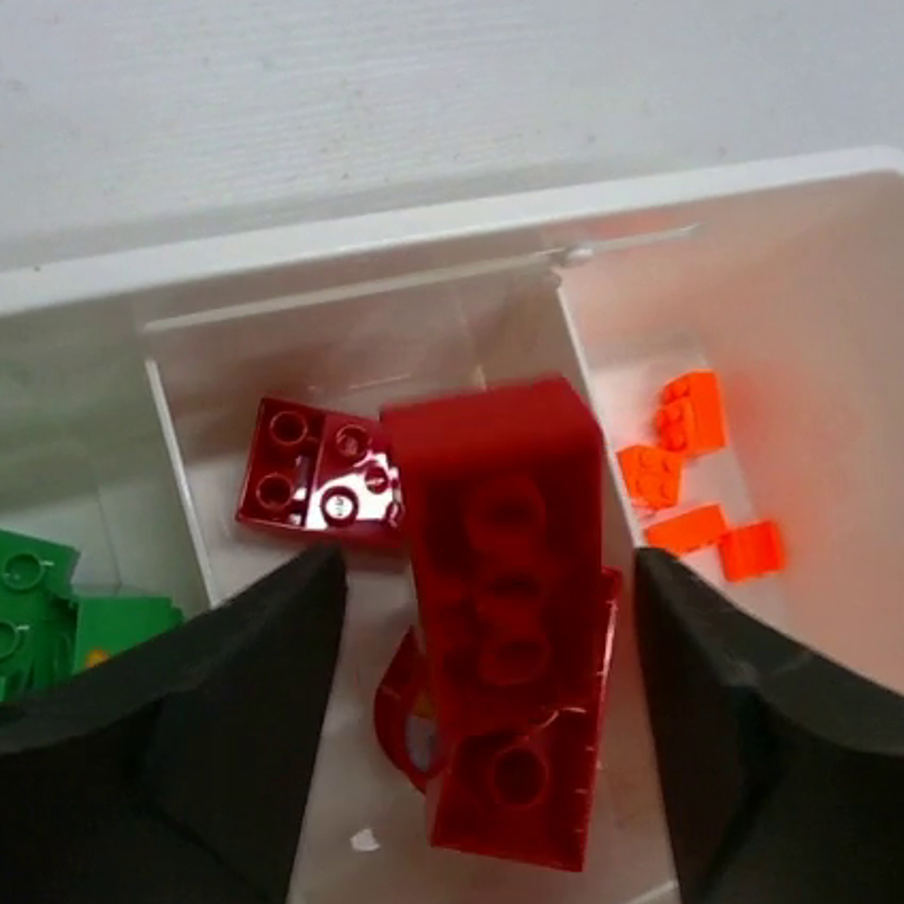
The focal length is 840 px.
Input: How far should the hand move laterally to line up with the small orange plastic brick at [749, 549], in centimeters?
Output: I'd say 7.3 centimeters right.
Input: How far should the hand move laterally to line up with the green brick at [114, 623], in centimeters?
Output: I'd say 8.1 centimeters left.
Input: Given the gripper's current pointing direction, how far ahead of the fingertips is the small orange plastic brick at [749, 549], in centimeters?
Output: Around 6.3 centimeters to go.
